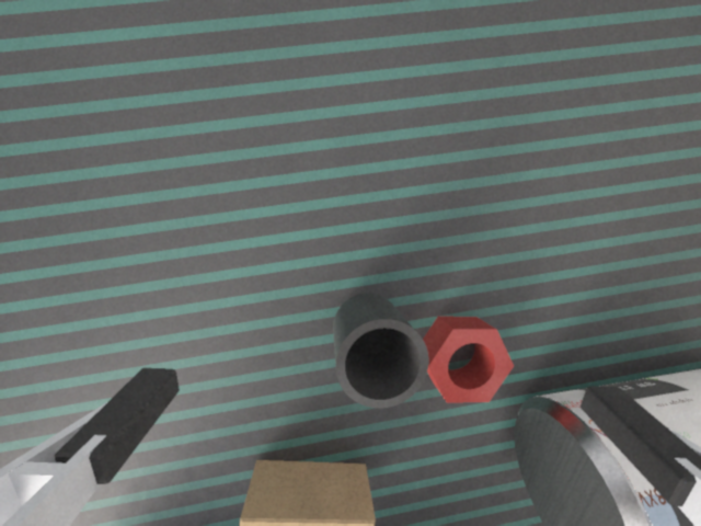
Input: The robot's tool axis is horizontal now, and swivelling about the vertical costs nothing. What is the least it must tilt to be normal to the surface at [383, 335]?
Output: 90°.
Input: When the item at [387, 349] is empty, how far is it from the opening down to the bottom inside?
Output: 3.4 cm.
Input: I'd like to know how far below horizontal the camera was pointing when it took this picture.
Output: 80°.
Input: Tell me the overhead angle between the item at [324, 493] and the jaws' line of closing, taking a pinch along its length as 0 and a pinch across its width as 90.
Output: 4°.
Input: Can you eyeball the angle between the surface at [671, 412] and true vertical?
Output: 14°.
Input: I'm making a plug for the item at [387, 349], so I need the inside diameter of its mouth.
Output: 2.5 cm.
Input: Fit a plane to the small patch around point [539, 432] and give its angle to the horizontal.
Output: 90°.
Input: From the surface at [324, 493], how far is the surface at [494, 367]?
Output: 8.9 cm.
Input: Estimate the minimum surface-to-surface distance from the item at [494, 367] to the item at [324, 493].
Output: 5.1 cm.
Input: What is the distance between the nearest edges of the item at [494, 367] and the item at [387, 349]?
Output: 1.0 cm.
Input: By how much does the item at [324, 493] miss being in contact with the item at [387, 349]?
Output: 5.2 cm.
